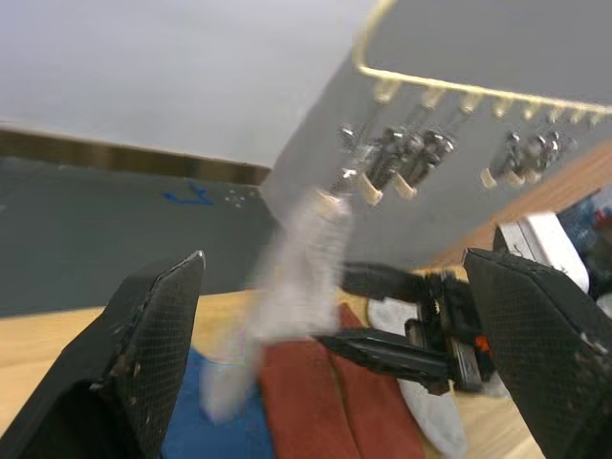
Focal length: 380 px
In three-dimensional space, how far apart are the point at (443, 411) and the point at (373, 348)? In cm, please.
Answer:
24.2 cm
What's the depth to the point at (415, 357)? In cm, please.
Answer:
20.1 cm
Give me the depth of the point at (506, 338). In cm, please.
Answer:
8.4 cm
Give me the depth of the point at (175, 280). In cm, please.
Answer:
8.2 cm
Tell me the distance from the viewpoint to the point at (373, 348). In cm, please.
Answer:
19.6 cm
